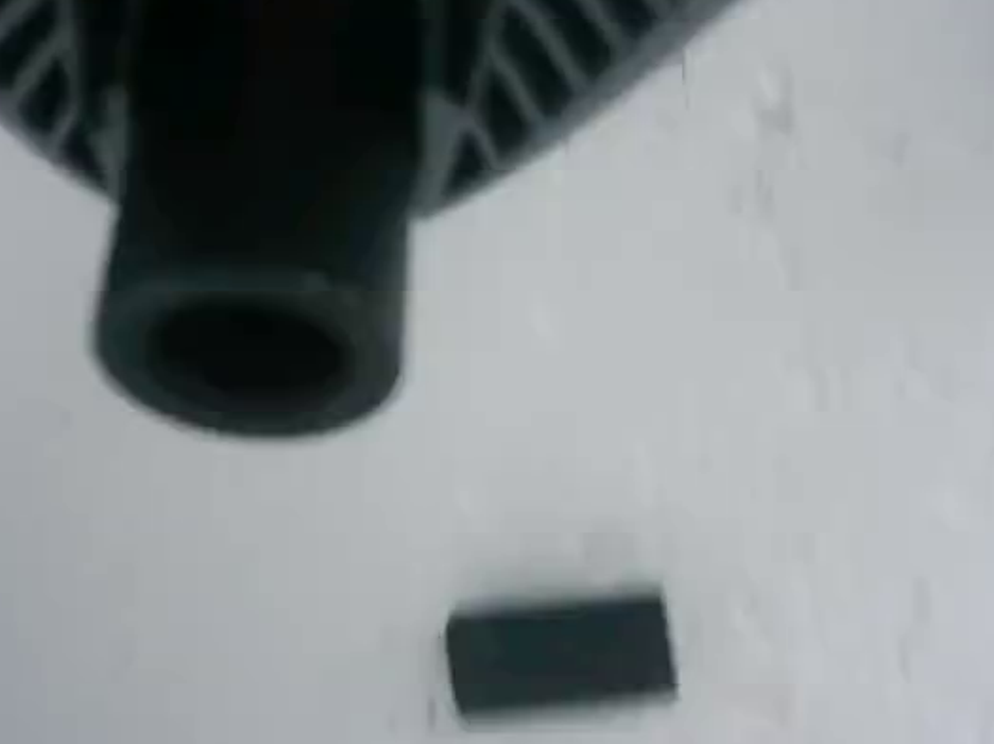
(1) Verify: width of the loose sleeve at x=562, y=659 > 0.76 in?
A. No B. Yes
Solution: B.
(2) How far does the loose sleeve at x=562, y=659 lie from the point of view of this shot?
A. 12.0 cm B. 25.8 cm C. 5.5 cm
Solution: B.
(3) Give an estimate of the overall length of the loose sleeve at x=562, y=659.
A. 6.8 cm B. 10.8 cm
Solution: A.
